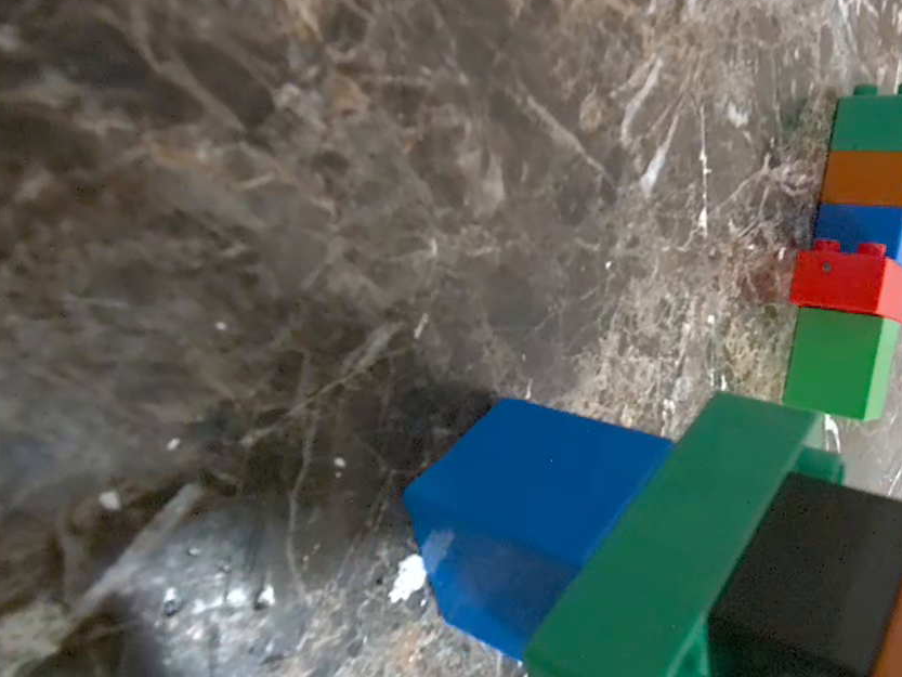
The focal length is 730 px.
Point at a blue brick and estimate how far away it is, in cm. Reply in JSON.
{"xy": [520, 502], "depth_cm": 12.3}
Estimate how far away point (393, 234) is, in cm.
11.8
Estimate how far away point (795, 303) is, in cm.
29.0
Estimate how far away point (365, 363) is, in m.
0.12
